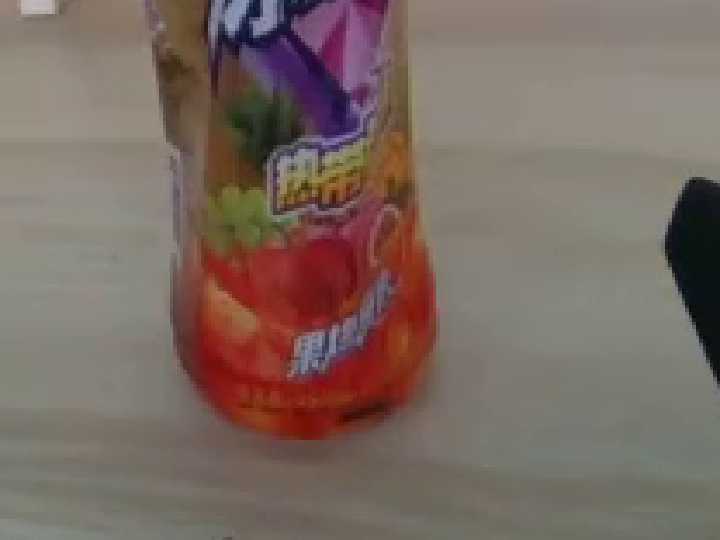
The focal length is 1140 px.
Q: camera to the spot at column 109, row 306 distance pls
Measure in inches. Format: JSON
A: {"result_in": 11.8}
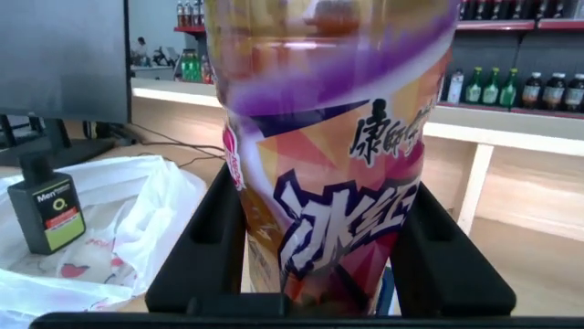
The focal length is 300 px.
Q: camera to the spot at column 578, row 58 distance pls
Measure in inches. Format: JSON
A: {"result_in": 58.5}
